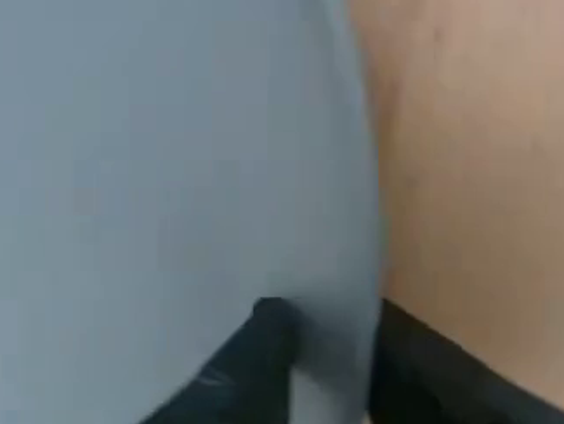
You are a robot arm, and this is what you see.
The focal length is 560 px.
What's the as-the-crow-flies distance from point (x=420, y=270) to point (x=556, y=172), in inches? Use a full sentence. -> The segment joining point (x=420, y=270) and point (x=556, y=172) has a length of 1.2 inches.
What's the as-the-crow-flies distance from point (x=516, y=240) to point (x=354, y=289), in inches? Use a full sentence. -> The segment joining point (x=516, y=240) and point (x=354, y=289) has a length of 1.2 inches.
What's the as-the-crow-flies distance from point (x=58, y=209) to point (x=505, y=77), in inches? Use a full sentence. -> The segment joining point (x=58, y=209) and point (x=505, y=77) has a length of 3.6 inches.
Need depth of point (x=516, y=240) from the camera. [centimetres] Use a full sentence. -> Along the camera's viewing axis, point (x=516, y=240) is 10.3 centimetres out.
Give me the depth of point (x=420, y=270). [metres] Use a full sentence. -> The distance from the camera to point (x=420, y=270) is 0.107 metres.
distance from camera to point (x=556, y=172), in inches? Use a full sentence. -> Point (x=556, y=172) sits 3.9 inches from the camera.
